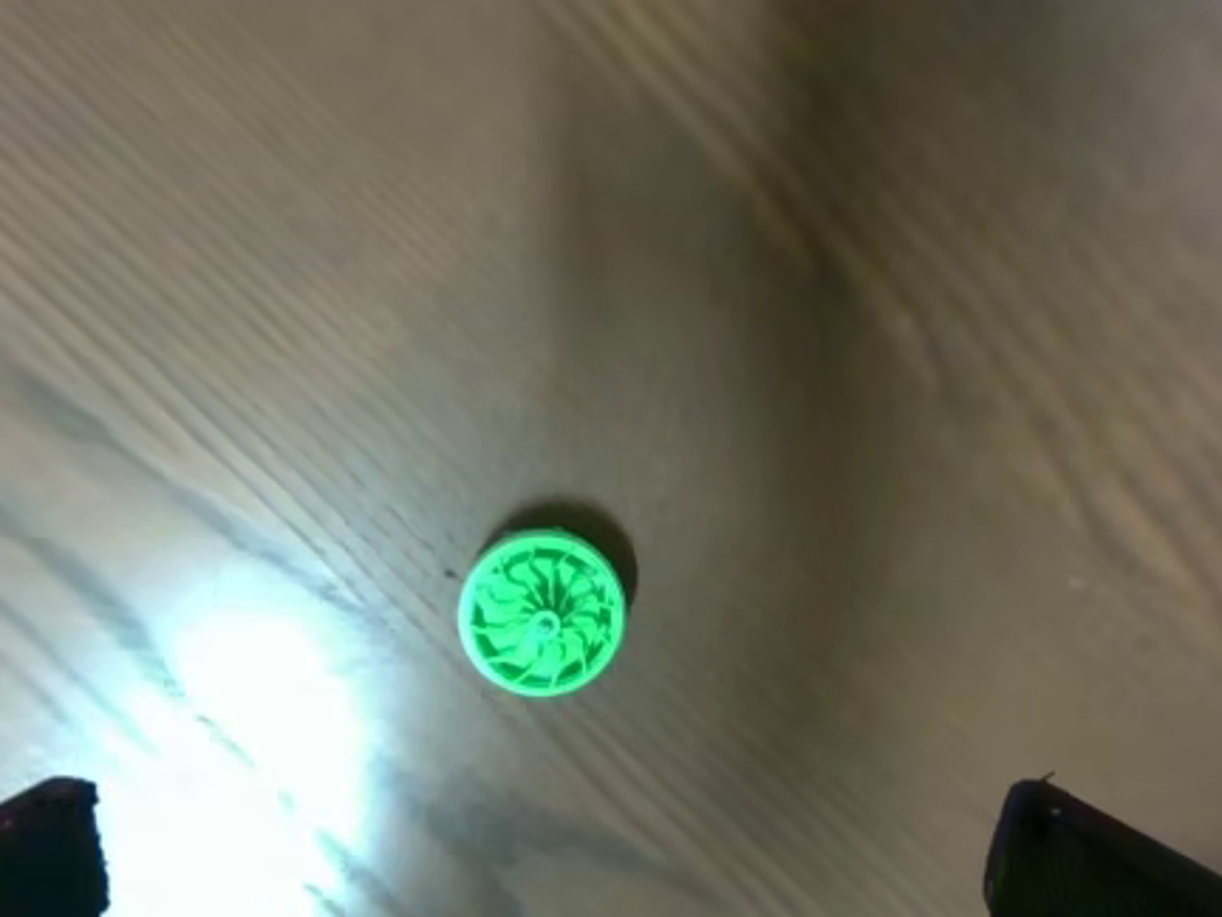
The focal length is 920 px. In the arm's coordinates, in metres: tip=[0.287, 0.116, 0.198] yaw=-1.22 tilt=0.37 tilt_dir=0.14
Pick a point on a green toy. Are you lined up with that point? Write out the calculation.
Green toy: at (541, 607)
Spot straight below the gripper: (479, 558)
Error right in the image ≈ 0.019 m
Error up in the image ≈ -0.014 m
Image right, in the arm's axes = (cos(yaw), sin(yaw)) = (cos(-1.22), sin(-1.22)) = (0.344, -0.939)
Image up, in the arm's axes = (-sin(yaw), cos(yaw)) = (0.939, 0.344)
Move = error right · image right + error up · image up = 0.019 · (0.344, -0.939) + (-0.014) · (0.939, 0.344) = (-0.007, -0.023) m
Goal = tip + move = (0.287, 0.116) + (-0.007, -0.023) = (0.280, 0.093) m
Length of the move = √((-0.007)² + (-0.023)²) = 0.024 m
Lined up (within 0.02 m)? 0.024 ≥ 0.02, so no
